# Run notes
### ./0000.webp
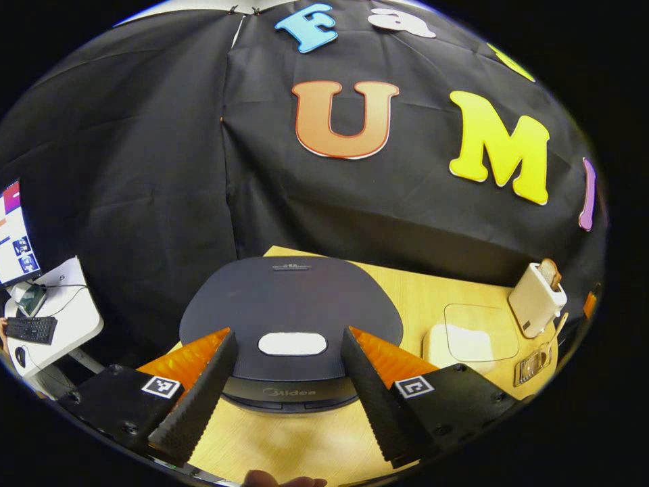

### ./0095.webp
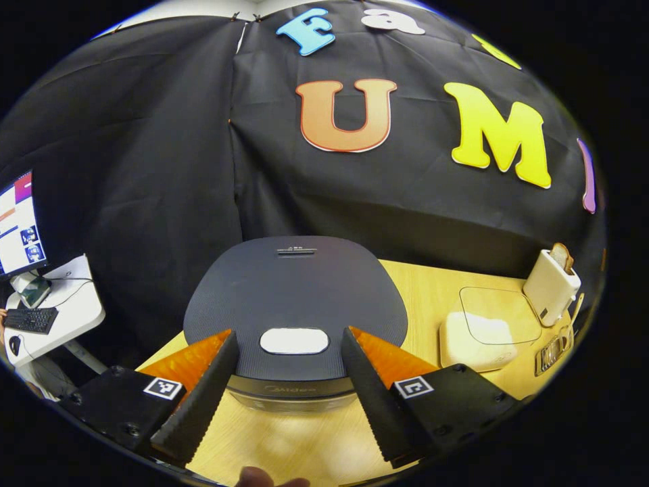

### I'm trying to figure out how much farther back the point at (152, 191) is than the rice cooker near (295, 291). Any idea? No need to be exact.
34cm.

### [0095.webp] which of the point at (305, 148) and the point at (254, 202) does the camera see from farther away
The point at (254, 202), by depth.

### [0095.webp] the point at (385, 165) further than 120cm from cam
Nope.

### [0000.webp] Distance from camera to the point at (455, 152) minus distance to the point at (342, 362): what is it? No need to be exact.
30cm farther.

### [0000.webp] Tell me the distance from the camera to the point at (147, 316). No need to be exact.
The camera is 62cm from the point at (147, 316).

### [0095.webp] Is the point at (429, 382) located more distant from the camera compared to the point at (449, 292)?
Nope.

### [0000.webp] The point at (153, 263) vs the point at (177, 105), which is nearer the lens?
the point at (177, 105)

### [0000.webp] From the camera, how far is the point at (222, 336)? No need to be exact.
That's 12cm.

